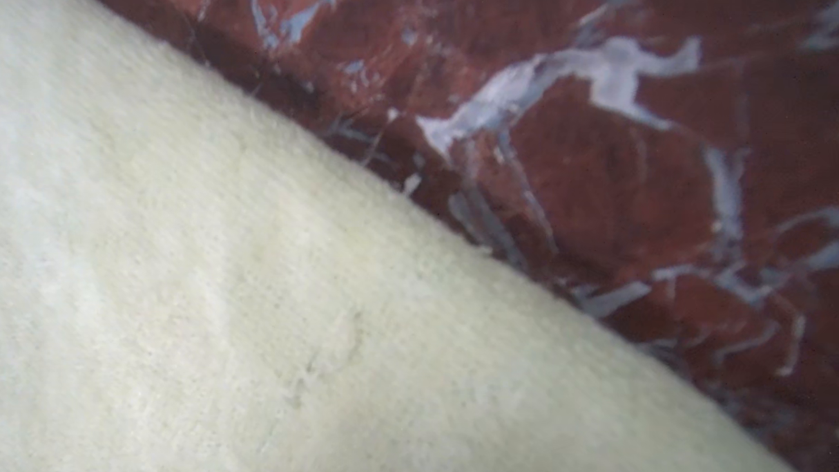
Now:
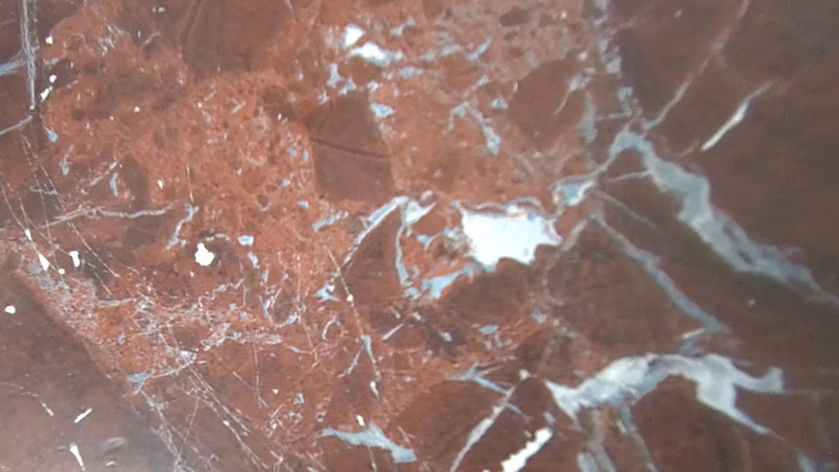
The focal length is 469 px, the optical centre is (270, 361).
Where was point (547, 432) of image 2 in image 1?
[416, 179]
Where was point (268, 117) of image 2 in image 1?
out of view
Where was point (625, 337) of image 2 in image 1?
[509, 40]
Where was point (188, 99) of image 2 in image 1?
out of view
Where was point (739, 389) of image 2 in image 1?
[643, 77]
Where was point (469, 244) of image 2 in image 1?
out of view
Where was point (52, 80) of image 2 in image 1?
out of view
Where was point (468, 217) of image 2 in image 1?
out of view
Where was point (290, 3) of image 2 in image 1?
out of view
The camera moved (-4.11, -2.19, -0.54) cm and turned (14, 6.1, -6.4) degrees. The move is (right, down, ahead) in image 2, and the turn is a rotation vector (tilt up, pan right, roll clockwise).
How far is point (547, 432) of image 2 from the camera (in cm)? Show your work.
Same point in image 1: (416, 179)
Lens distortion: small, but non-square pixels can throw off triangulation
Estimated depth ≈ 10.4 cm
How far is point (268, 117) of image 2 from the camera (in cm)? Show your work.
Same point in image 1: out of view, so can't triangulate
Estimated depth ≈ 13.7 cm
